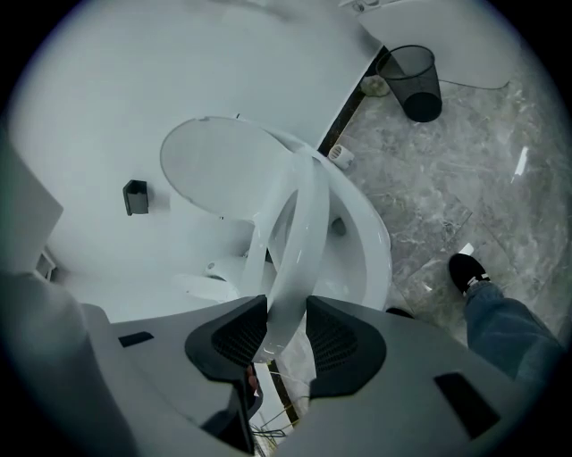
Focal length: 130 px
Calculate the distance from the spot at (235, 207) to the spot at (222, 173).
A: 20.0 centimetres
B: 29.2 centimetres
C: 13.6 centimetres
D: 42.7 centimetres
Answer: C
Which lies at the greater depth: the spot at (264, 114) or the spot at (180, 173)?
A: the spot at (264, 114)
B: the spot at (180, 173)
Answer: A
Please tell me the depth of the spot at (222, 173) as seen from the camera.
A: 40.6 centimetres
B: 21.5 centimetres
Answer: A
